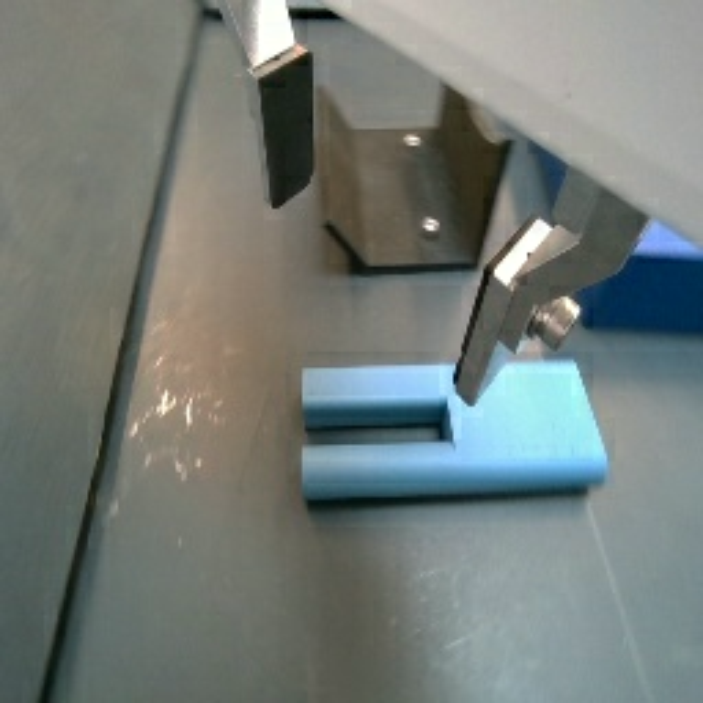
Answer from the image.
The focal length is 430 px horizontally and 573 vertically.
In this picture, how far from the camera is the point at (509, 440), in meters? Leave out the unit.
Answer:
0.212
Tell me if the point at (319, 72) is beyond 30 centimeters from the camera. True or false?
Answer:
true
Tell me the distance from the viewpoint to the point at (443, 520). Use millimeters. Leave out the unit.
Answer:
214
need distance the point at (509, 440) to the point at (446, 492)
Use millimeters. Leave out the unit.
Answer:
37
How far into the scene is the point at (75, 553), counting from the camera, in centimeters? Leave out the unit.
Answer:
20.3
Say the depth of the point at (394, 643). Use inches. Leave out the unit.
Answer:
7.4
